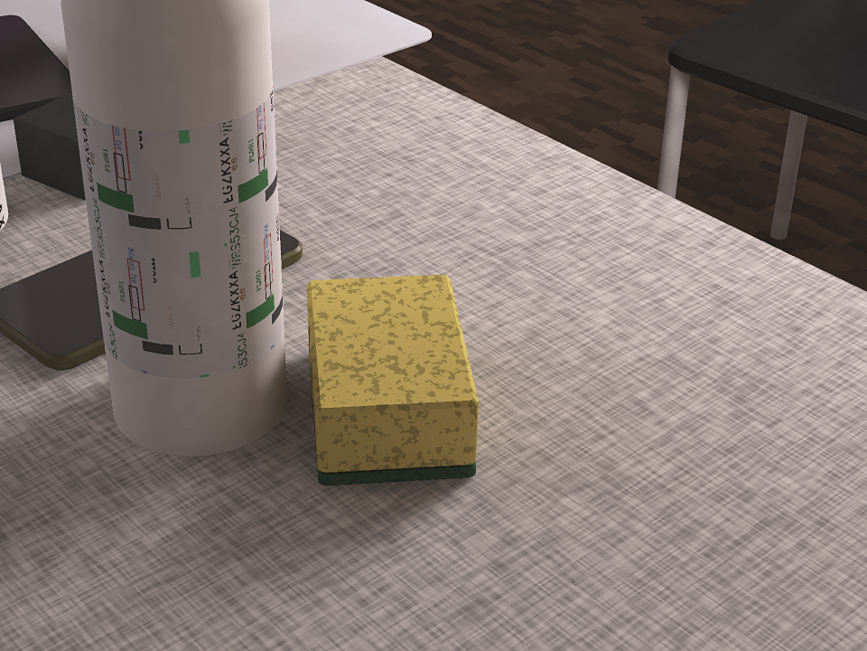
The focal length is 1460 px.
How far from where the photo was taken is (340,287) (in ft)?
2.141

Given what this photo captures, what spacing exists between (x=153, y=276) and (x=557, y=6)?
2.972 m

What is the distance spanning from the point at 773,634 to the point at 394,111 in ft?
1.516

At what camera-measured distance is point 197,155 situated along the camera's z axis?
1.766 ft

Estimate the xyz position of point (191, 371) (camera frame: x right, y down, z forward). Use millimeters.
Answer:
(-97, 18, 589)

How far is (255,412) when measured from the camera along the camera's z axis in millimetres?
615

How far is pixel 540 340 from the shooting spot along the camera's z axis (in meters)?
0.690

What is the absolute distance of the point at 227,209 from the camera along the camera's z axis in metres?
0.556

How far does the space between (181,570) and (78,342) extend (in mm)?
156

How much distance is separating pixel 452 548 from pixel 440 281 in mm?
139

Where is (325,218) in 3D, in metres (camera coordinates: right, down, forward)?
(-0.058, -0.057, 0.784)

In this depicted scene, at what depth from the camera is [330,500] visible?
59.1 cm

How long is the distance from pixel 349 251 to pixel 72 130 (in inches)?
6.55

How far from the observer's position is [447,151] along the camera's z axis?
85.3 cm

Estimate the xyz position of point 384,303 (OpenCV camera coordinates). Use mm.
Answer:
(-22, -10, 643)

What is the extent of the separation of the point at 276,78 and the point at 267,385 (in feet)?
1.203

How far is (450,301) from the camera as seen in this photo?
64.5 centimetres

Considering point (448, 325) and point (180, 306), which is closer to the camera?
point (180, 306)

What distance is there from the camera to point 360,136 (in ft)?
2.844

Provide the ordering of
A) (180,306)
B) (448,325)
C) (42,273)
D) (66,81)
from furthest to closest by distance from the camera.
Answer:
(66,81), (42,273), (448,325), (180,306)

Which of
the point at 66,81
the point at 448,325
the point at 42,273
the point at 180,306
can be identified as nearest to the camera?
the point at 180,306

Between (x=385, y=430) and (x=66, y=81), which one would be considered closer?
(x=385, y=430)
